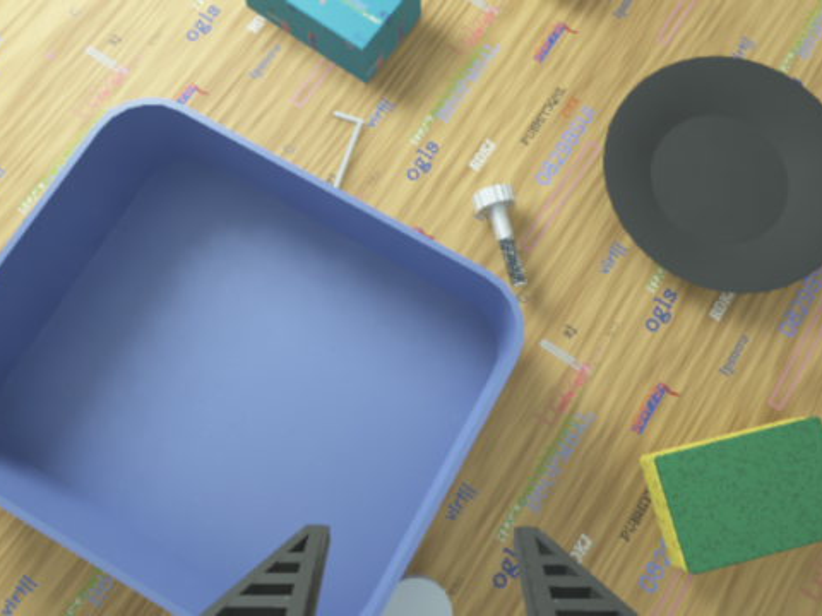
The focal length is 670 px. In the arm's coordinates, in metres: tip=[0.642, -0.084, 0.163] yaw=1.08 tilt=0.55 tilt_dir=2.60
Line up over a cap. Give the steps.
Cap: pixel (418, 598)
Spot straight below the gripper: (410, 488)
Offset right in the picture ≈ 0.005 m
Offset up in the picture ≈ -0.053 m
Picture right, in the arm's axes = (cos(yaw), sin(yaw)) = (cos(1.08), sin(1.08)) = (0.471, 0.882)
Picture up, in the arm's axes = (-sin(yaw), cos(yaw)) = (-0.882, 0.471)
Move = offset right × picture right + offset up × picture up = 0.005 × (0.471, 0.882) + (-0.053) × (-0.882, 0.471) = (0.049, -0.021) m
New position = tip + move = (0.642, -0.084) + (0.049, -0.021) = (0.691, -0.105) m
Length of the move = √(0.049² + (-0.021)²) = 0.053 m
Lined up to begin with (within 0.02 m)? 0.053 ≥ 0.02, so no
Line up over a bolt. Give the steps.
Bolt: pixel (502, 228)
Spot straight below the gripper: (410, 488)
Offset right in the picture ≈ 0.051 m
Offset up in the picture ≈ 0.144 m
Picture right, in the arm's axes = (cos(yaw), sin(yaw)) = (cos(1.08), sin(1.08)) = (0.471, 0.882)
Picture up, in the arm's axes = (-sin(yaw), cos(yaw)) = (-0.882, 0.471)
Move = offset right × picture right + offset up × picture up = 0.051 × (0.471, 0.882) + 0.144 × (-0.882, 0.471) = (-0.103, 0.113) m
New position = tip + move = (0.642, -0.084) + (-0.103, 0.113) = (0.539, 0.029) m
Length of the move = √((-0.103)² + 0.113²) = 0.153 m
Lined up to begin with (within 0.02 m)? 0.153 ≥ 0.02, so no
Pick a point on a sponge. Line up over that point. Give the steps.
Sponge: pixel (749, 495)
Spot straight below the gripper: (410, 488)
Offset right in the picture ≈ 0.173 m
Offset up in the picture ≈ -0.001 m
Picture right, in the arm's axes = (cos(yaw), sin(yaw)) = (cos(1.08), sin(1.08)) = (0.471, 0.882)
Picture up, in the arm's axes = (-sin(yaw), cos(yaw)) = (-0.882, 0.471)
Move = offset right × picture right + offset up × picture up = 0.173 × (0.471, 0.882) + (-0.001) × (-0.882, 0.471) = (0.082, 0.152) m
New position = tip + move = (0.642, -0.084) + (0.082, 0.152) = (0.724, 0.068) m
Length of the move = √(0.082² + 0.152²) = 0.173 m
Lined up to begin with (within 0.02 m)? 0.173 ≥ 0.02, so no
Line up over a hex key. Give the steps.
Hex key: pixel (350, 146)
Spot straight below the gripper: (410, 488)
Offset right in the picture ≈ -0.037 m
Offset up in the picture ≈ 0.199 m
Picture right, in the arm's axes = (cos(yaw), sin(yaw)) = (cos(1.08), sin(1.08)) = (0.471, 0.882)
Picture up, in the arm's axes = (-sin(yaw), cos(yaw)) = (-0.882, 0.471)
Move = offset right × picture right + offset up × picture up = -0.037 × (0.471, 0.882) + 0.199 × (-0.882, 0.471) = (-0.193, 0.061) m
New position = tip + move = (0.642, -0.084) + (-0.193, 0.061) = (0.449, -0.023) m
Length of the move = √((-0.193)² + 0.061²) = 0.202 m
Lined up to begin with (within 0.02 m)? 0.202 ≥ 0.02, so no
